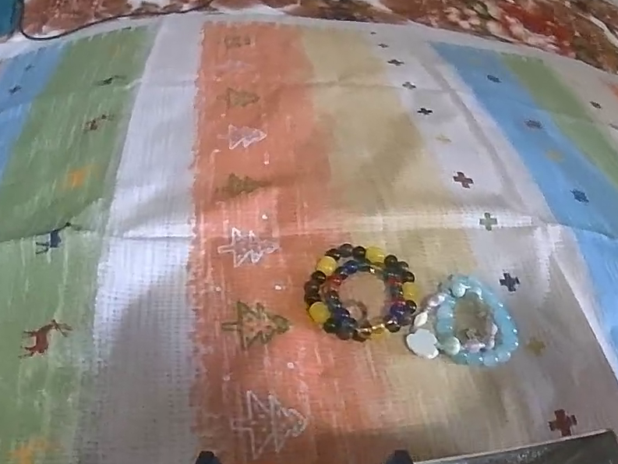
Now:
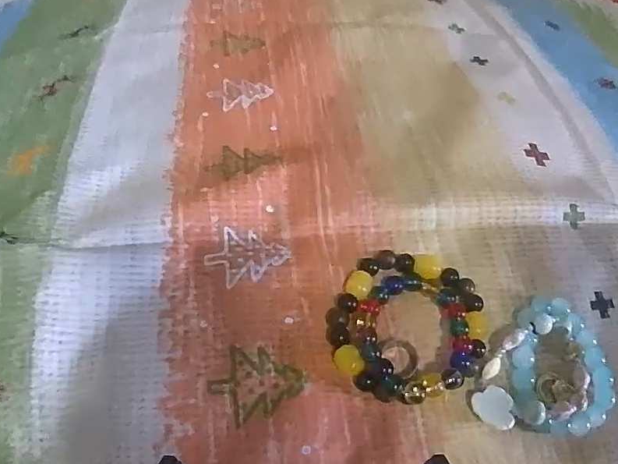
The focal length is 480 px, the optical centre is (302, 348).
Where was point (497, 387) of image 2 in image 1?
[425, 330]
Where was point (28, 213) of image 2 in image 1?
[86, 212]
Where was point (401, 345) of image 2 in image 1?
[356, 305]
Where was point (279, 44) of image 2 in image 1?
[270, 98]
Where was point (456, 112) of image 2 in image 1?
[401, 151]
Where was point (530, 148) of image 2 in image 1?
[458, 175]
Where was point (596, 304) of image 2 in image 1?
[505, 281]
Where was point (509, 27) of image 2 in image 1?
[453, 82]
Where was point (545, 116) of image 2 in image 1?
[473, 152]
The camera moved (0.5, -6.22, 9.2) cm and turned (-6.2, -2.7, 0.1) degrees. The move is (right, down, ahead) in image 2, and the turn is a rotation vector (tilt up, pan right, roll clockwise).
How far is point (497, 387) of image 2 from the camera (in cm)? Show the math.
Match in image 1: (425, 330)
Lens distortion: too large to triangulate
Depth by eye ≈ 20.7 cm
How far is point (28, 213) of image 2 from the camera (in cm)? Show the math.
Match in image 1: (86, 212)
Lens distortion: too large to triangulate
Depth by eye ≈ 23.1 cm
